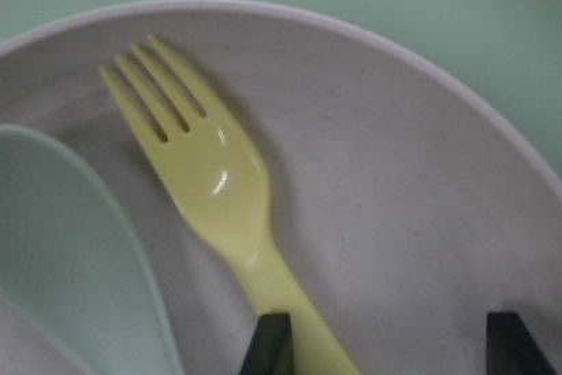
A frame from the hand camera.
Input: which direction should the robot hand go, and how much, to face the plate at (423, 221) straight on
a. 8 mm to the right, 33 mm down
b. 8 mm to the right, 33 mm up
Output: b.
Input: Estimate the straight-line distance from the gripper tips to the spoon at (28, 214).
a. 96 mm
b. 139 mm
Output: a.
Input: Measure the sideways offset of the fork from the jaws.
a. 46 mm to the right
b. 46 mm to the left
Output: b.
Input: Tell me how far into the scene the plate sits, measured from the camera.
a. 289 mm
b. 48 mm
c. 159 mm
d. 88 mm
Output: c.
